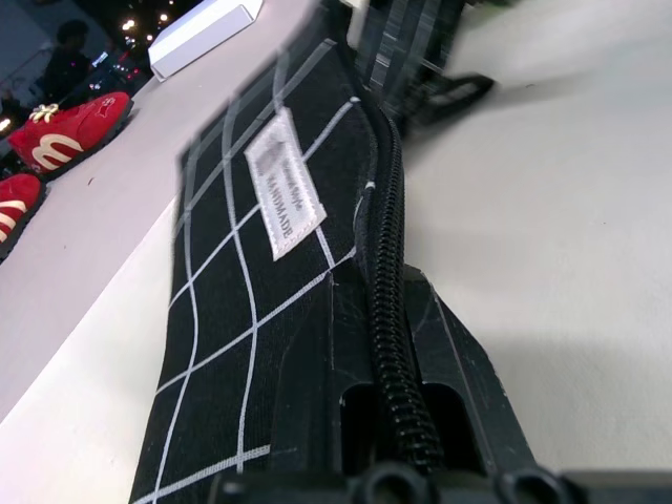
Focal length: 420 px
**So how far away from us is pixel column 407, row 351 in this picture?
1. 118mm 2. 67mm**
2. 67mm

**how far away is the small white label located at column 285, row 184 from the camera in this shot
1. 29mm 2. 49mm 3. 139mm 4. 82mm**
3. 139mm

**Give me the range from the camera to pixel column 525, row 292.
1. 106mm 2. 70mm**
1. 106mm

